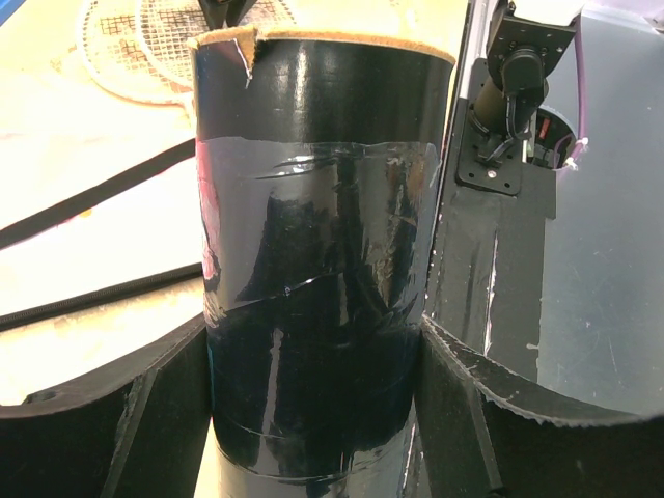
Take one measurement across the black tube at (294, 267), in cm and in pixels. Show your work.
Real size ≈ 5.7 cm
Endpoints: (204, 267), (426, 267)
Size in the image = 426 − 204 = 222 px
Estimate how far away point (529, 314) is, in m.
0.379
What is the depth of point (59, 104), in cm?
43.1
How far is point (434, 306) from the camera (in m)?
0.377
